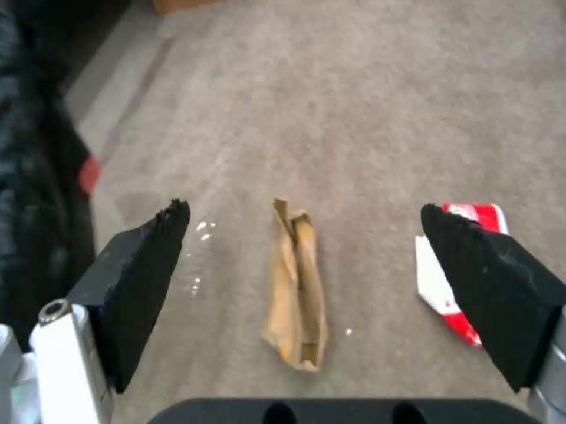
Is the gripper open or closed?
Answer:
Open
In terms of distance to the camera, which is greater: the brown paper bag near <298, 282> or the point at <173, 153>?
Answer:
the point at <173, 153>
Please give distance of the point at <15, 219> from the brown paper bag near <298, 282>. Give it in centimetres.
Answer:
27.7 centimeters
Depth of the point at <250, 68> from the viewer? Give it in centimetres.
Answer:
71.8 centimeters
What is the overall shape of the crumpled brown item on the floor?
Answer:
Long and narrow
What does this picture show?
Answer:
A gripper is held over a concrete-like floor with a crumpled brown paper item, a red-and-white item partly hidden by a jaw, and a shiny black bag-like object at the left.
